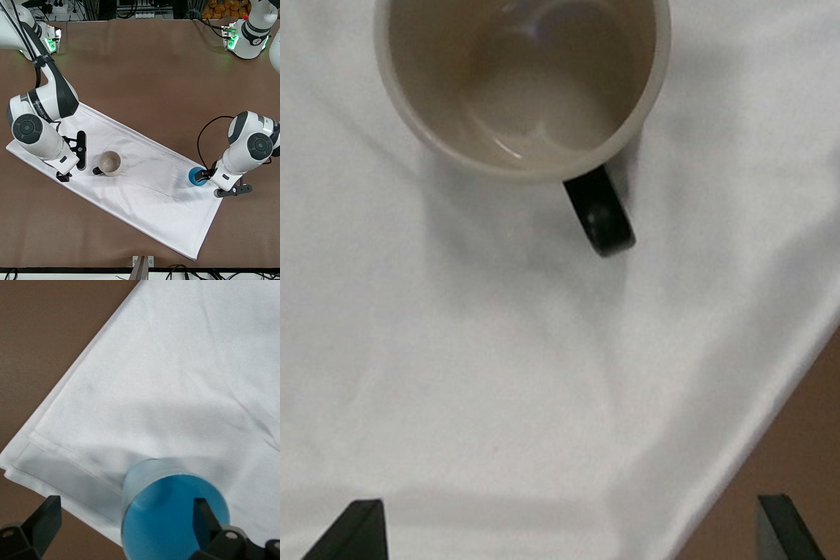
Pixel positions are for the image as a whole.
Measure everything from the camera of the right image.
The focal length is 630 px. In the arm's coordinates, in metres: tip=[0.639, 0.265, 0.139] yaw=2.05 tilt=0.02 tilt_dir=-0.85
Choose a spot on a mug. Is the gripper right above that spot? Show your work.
Mug: at (524, 32)
Going straight down, the gripper lands at: (596, 367)
Offset right in the picture: about -0.029 m
Offset up in the picture: about 0.154 m
Picture right, in the arm's axes = (cos(yaw), sin(yaw)) = (cos(2.05), sin(2.05)) = (-0.461, 0.887)
Picture up, in the arm's axes = (-sin(yaw), cos(yaw)) = (-0.887, -0.461)
Move = offset right * picture right + offset up * picture up = -0.029 * (-0.461, 0.887) + 0.154 * (-0.887, -0.461) = (-0.123, -0.097) m
Goal = tip + move = (0.639, 0.265) + (-0.123, -0.097) = (0.516, 0.168) m
Distance to move = sqrt((-0.123)^2 + (-0.097)^2) = 0.157 m
Lined up (within 0.02 m)? 0.157 >= 0.02, so no
